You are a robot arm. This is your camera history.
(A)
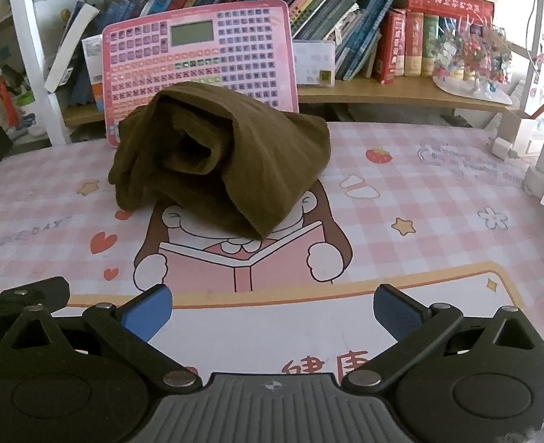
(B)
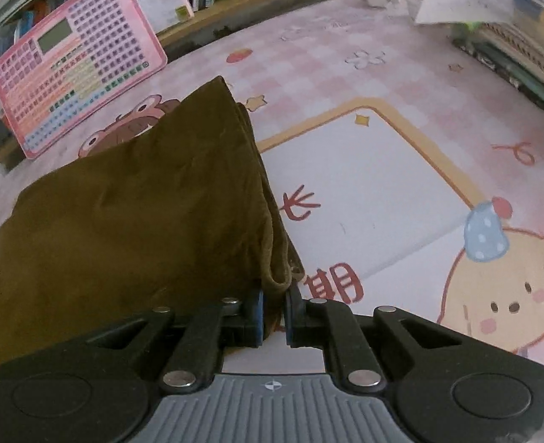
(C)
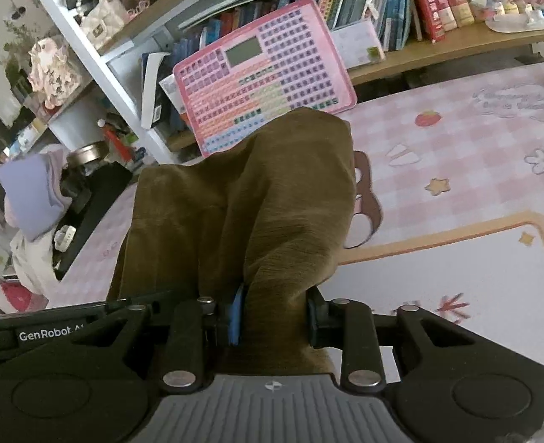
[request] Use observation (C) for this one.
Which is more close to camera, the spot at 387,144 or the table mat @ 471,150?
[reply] The table mat @ 471,150, it seems.
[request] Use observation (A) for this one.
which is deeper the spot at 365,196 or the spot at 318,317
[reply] I'd go with the spot at 365,196.
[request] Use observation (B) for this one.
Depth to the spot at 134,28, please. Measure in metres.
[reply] Its depth is about 0.429 m.
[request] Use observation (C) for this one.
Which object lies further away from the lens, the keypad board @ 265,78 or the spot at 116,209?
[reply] The spot at 116,209.
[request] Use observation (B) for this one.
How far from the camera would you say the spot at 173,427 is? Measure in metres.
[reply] The depth is 0.044 m.
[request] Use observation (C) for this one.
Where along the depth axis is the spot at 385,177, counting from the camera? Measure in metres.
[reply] I'd estimate 0.379 m.
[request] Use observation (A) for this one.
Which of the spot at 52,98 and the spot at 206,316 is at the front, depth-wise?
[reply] Should be the spot at 206,316.
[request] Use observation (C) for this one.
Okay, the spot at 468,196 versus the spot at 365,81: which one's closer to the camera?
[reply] The spot at 468,196, it seems.
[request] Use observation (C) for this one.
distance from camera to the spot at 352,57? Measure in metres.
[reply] Depth: 0.499 m.
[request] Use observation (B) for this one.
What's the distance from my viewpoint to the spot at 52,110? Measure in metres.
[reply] Its depth is about 0.436 m.
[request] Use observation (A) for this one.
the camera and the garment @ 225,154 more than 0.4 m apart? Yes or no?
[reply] No.
